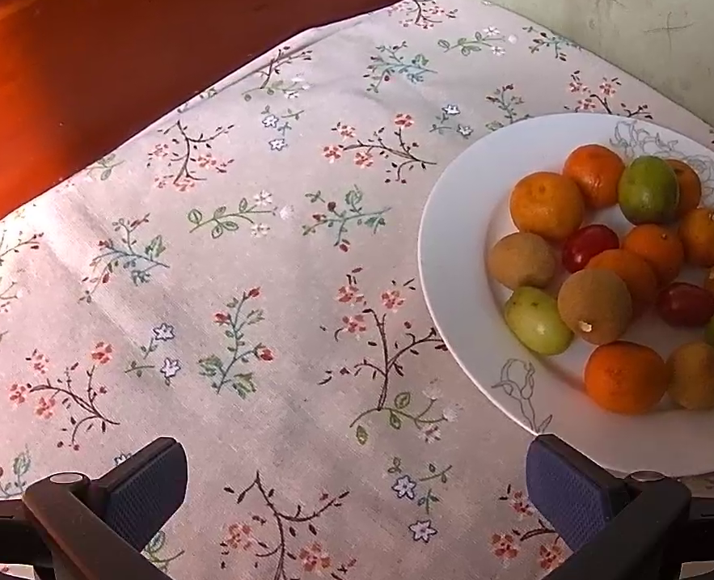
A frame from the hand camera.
How far back from the surface at x=35, y=306 is the surface at x=486, y=72 along the optical axis? I need it in m. No need to be exact. -> 0.09 metres
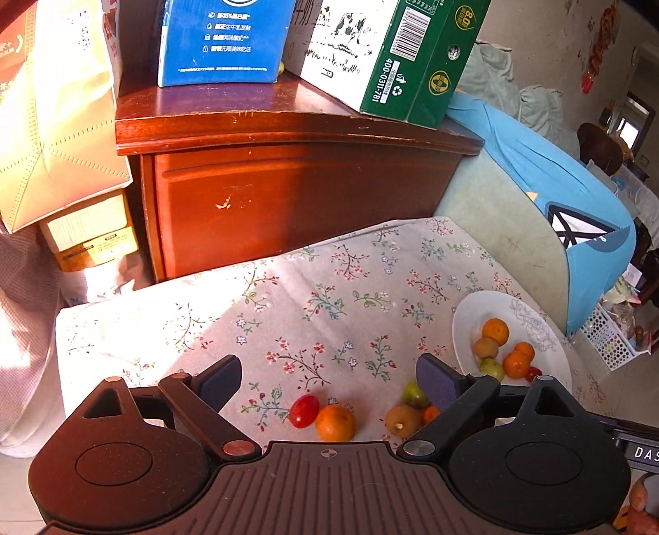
How far back from the surface at x=160, y=220 is the surface at x=452, y=264 along the optical axis? I need it in m. No need to be exact. -> 0.17 metres
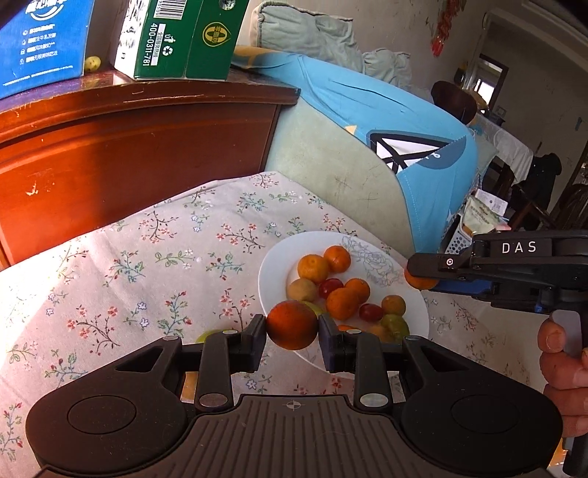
How far back from the surface at x=313, y=302 is the surface at x=188, y=193 along the optical axis? I need it in m. No need to be exact. -> 0.09 metres
